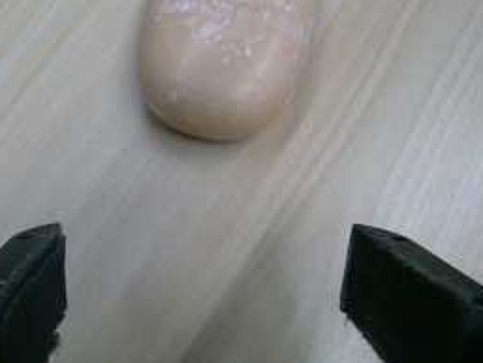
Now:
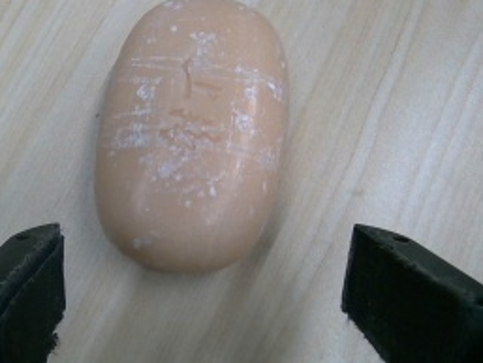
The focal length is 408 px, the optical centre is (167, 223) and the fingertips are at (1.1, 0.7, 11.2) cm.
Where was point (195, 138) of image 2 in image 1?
[236, 7]
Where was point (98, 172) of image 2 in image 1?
[143, 38]
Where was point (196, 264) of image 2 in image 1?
[226, 120]
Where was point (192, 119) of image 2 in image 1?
out of view
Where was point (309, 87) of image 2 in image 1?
[340, 0]
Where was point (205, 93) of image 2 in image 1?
out of view
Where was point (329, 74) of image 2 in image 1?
out of view
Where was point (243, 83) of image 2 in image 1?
out of view
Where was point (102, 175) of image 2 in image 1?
[147, 38]
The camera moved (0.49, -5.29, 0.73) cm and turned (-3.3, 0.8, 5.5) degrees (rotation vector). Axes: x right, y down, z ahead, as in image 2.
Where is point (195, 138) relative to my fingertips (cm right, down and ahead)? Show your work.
In image 1: (236, 7)
Lens distortion: small
With the camera's turn undone = (236, 7) rotated by (3.3, -0.8, -5.5) degrees = (210, -29)
Shift in y = -29 − 138 = -167 px
Pixels from centre = -29 − 223 = -252 px
Depth = (focal length × move down − pixels from centre × move ahead) / shift = (408 × (-5.29) − (-252) × 0.73) / (-167) = (-2158.32 − (-183.96)) / (-167) = -1974.36 / (-167) = 11.8 cm
Right of the camera = (x − centre x) × depth / focal length = (195 − 167) × 11.8 / 408 = 0.8 cm
Down from the camera = (y − centre y) × depth / focal length = (138 − 223) × 11.8 / 408 = -2.5 cm
From the fingertips = (right, down, depth) − fingertips = (0.8, -2.5, 11.8) − (1.1, 0.7, 11.2) = (-0.3, -3.2, 0.6) cm
Between the fingers? no
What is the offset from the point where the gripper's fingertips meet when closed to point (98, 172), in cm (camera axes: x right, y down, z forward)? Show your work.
In image 1: (143, 38)
Lens distortion: small
With the camera's turn undone = (143, 38) rotated by (3.3, -0.8, -5.5) degrees = (117, 12)
Shift in y = 12 − 172 = -160 px
Pixels from centre = 12 − 223 = -211 px
Depth = (focal length × move down − pixels from centre × move ahead) / shift = (408 × (-5.29) − (-211) × 0.73) / (-160) = (-2158.32 − (-154.03)) / (-160) = -2004.29 / (-160) = 12.5 cm
Right of the camera = (x − centre x) × depth / focal length = (98 − 167) × 12.5 / 408 = -2.1 cm
Down from the camera = (y − centre y) × depth / focal length = (172 − 223) × 12.5 / 408 = -1.6 cm
From the fingertips = (right, down, depth) − fingertips = (-2.1, -1.6, 12.5) − (1.1, 0.7, 11.2) = (-3.2, -2.3, 1.3) cm
Between the fingers? no
